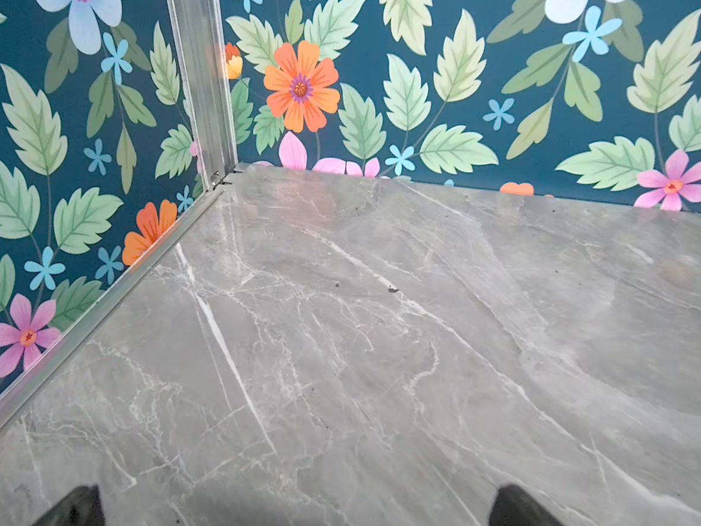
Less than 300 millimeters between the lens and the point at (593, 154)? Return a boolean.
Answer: false
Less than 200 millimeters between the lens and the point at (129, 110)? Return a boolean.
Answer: false
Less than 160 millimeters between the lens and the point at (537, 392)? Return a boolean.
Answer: false
